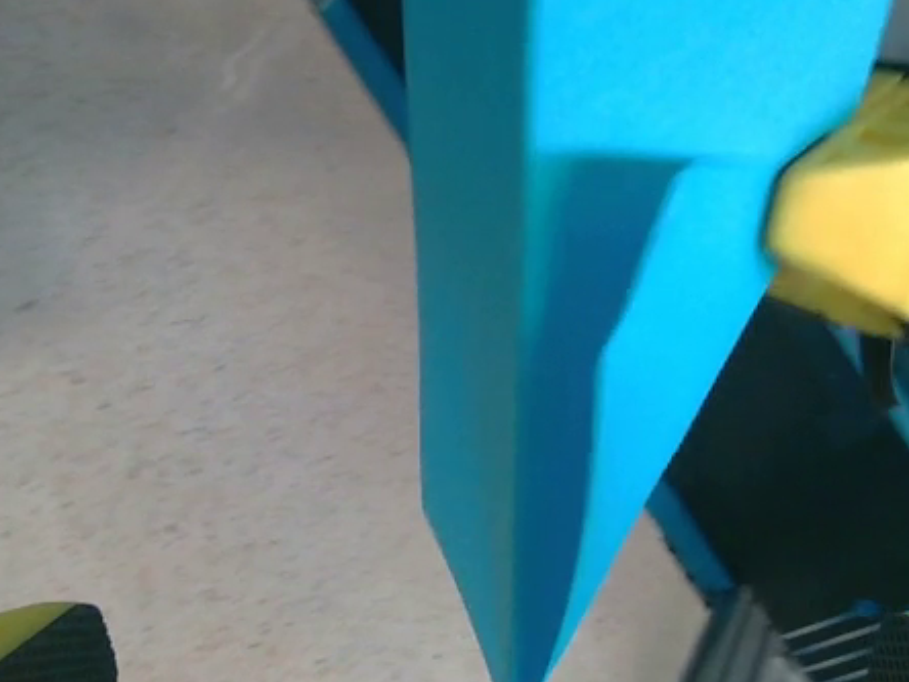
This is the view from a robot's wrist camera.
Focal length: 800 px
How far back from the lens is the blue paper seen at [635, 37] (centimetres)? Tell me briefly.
Roughly 11.7 cm from the viewpoint.
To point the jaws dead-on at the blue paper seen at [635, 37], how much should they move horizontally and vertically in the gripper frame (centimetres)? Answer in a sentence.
The alignment correction needed for the blue paper seen at [635, 37] in the end effector's frame is 2.1 cm right and 6.1 cm up.
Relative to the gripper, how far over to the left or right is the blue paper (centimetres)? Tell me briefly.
2.1 cm right to line up with the blue paper.
